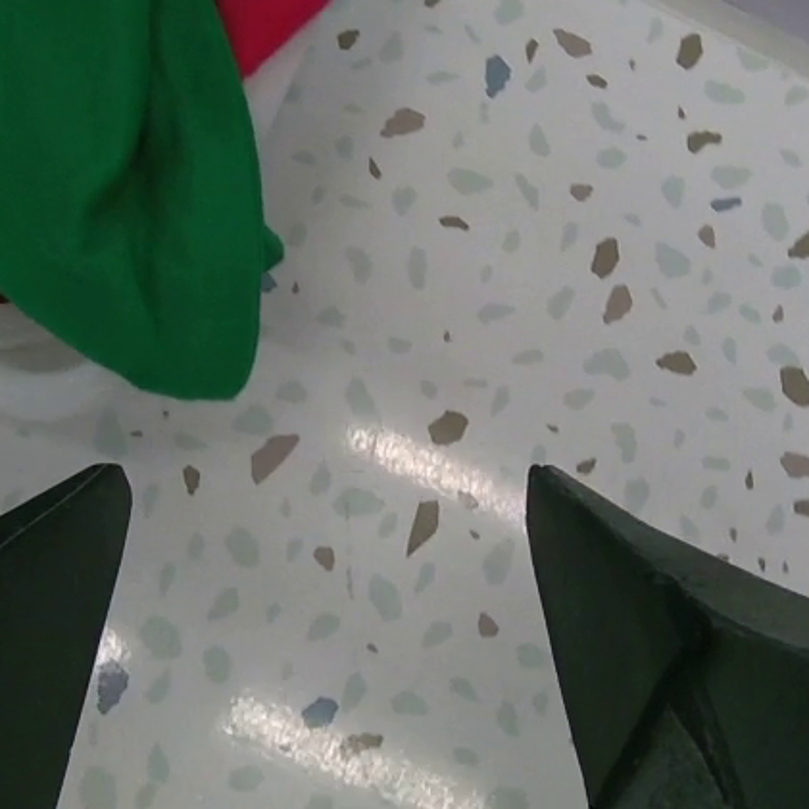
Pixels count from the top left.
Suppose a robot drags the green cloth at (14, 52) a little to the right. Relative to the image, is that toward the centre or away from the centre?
Toward the centre
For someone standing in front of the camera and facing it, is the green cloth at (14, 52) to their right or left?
Right
